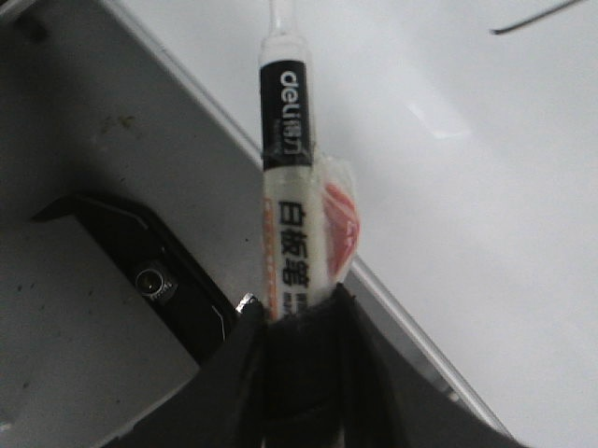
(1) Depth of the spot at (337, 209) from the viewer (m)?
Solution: 0.127 metres
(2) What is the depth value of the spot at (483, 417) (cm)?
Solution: 36.9 centimetres
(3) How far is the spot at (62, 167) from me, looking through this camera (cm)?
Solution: 106.0 centimetres
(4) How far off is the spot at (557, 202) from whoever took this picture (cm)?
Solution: 24.8 centimetres
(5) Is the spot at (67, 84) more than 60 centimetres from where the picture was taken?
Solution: Yes
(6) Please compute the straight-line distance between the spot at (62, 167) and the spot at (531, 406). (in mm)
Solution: 1040 millimetres
